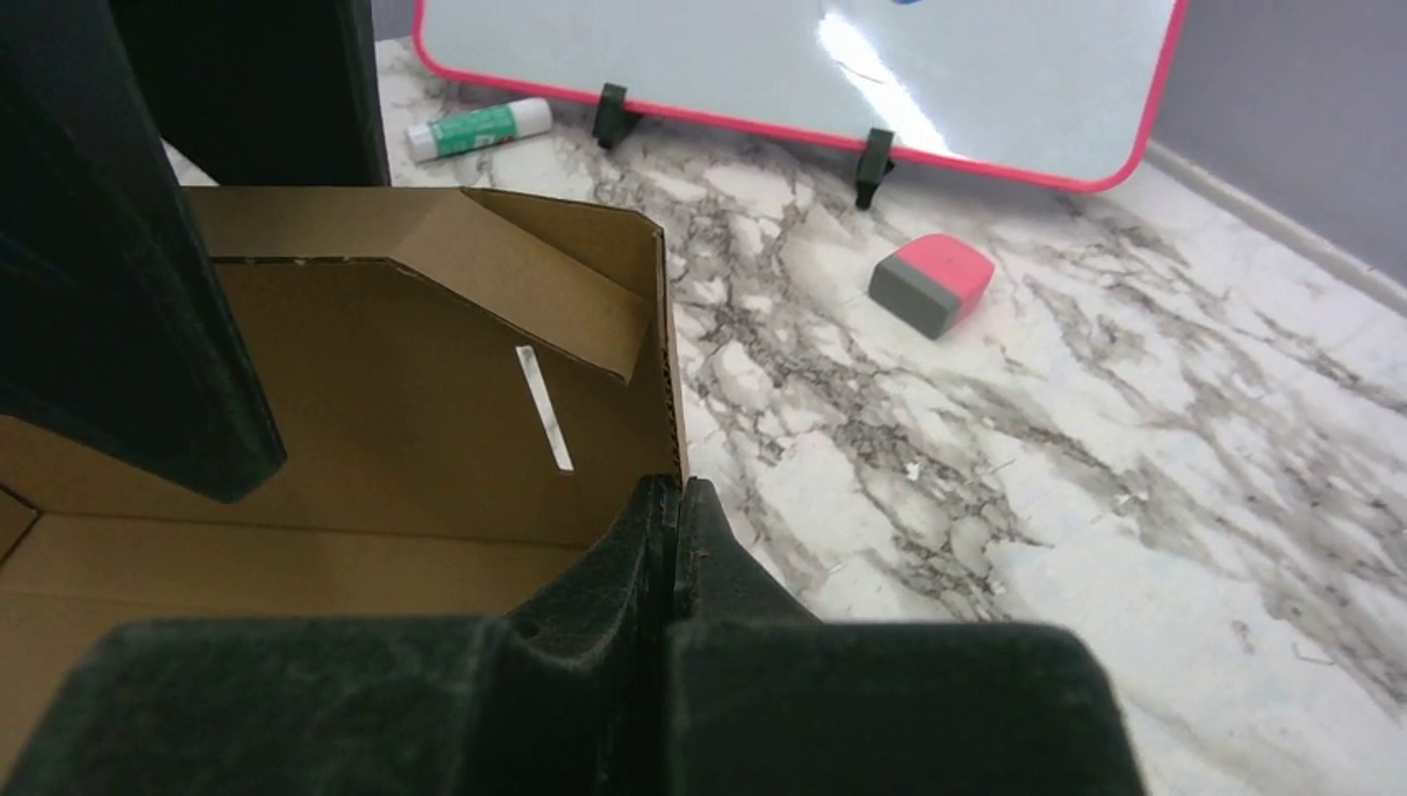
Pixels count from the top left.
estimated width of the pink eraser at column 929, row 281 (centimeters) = 4.6
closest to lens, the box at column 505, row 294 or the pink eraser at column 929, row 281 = box
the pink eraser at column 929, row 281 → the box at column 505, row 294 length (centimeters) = 26.1
